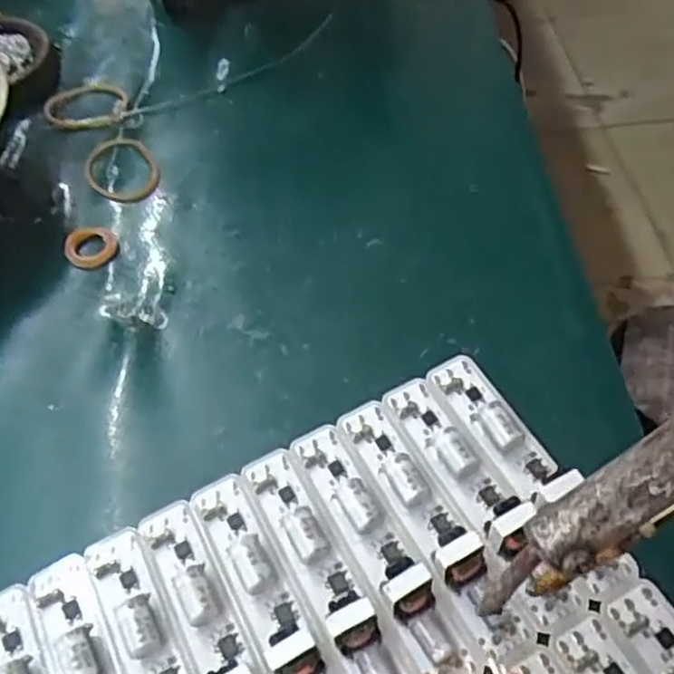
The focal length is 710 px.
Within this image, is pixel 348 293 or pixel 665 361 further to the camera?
pixel 665 361

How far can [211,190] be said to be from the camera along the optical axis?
26.9 cm

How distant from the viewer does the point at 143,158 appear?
28.2cm

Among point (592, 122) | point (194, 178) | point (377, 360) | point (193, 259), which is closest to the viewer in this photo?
point (377, 360)

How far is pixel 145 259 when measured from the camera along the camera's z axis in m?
0.248

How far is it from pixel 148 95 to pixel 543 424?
0.217 metres

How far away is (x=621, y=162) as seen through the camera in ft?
4.472

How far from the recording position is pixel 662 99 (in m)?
1.396

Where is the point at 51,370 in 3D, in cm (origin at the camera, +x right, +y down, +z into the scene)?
(-9.1, 1.0, 22.4)

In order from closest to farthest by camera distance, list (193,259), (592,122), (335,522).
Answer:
(335,522), (193,259), (592,122)

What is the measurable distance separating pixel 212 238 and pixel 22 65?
0.146 meters

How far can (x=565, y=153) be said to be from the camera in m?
1.384

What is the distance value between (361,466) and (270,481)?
0.025 m

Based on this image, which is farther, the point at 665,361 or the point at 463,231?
the point at 665,361

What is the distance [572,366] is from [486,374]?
1.05 inches

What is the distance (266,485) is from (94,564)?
0.160 feet

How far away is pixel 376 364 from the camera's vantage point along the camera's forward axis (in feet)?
0.708

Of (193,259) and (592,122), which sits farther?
(592,122)

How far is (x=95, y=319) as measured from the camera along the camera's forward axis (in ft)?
0.767

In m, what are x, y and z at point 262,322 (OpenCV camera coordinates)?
(-0.024, -0.005, 0.228)

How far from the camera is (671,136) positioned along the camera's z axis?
4.530 feet

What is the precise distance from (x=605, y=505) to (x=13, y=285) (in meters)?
0.203

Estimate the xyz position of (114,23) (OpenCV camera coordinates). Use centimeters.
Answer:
(-10.9, -15.3, 34.7)
